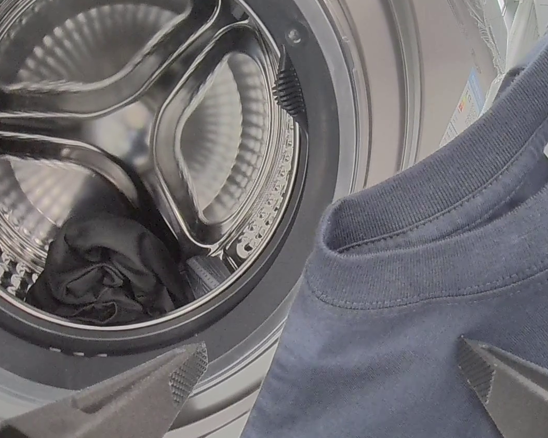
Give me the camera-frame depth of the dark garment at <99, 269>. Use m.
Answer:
0.255 meters
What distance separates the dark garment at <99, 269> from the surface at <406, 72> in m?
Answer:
0.334 meters
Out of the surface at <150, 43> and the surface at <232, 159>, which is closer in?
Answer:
the surface at <150, 43>
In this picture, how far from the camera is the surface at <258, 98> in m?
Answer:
0.436 meters
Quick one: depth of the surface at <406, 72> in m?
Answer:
0.178 meters
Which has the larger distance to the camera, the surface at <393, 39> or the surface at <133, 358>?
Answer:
the surface at <133, 358>
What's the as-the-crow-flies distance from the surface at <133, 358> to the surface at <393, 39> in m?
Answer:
0.334 meters
